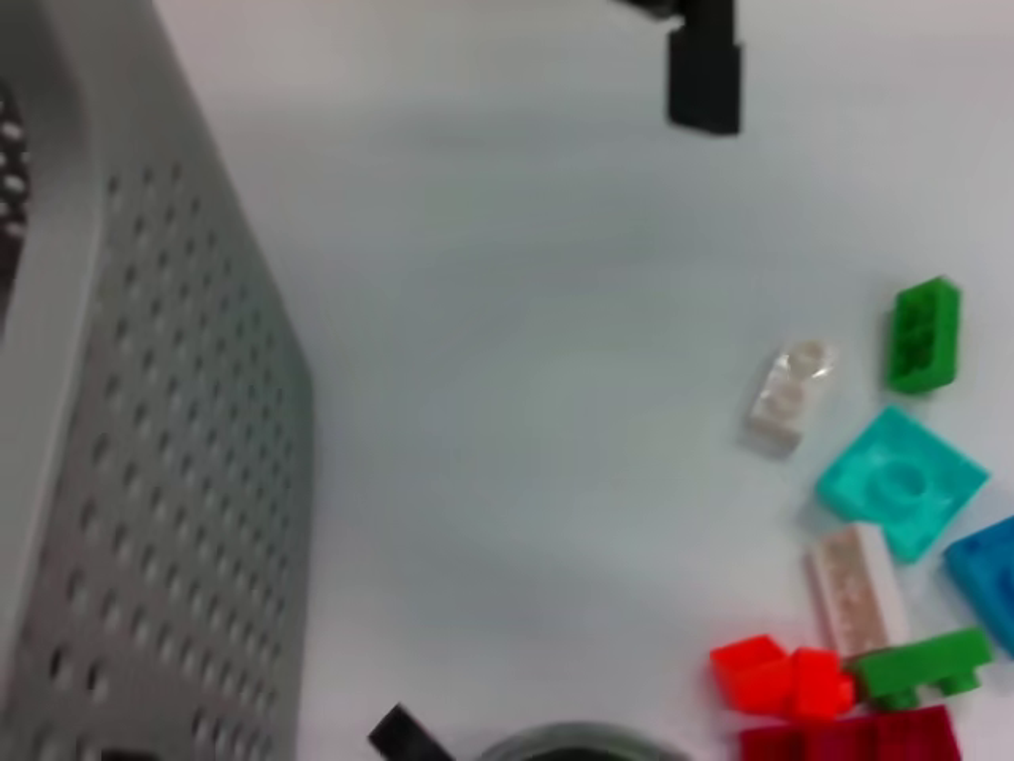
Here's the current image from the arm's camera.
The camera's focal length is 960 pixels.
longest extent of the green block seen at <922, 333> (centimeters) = 3
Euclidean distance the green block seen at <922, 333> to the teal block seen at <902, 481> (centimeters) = 5
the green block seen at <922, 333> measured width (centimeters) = 2
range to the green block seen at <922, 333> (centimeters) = 27
